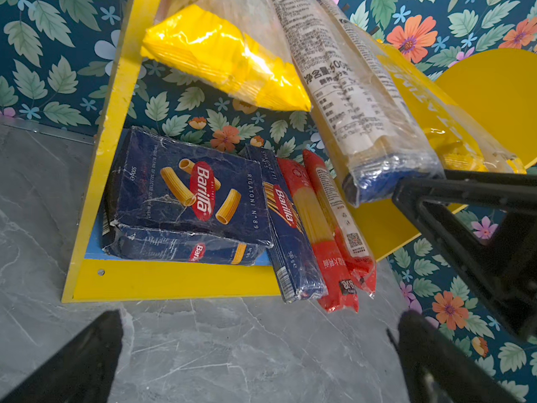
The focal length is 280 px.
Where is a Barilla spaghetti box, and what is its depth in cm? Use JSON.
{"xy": [285, 225], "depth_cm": 44.7}
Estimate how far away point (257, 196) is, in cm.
41.9
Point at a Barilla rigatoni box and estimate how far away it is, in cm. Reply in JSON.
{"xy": [189, 190], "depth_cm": 36.2}
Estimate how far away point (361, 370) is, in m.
0.583
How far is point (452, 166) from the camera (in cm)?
23.5
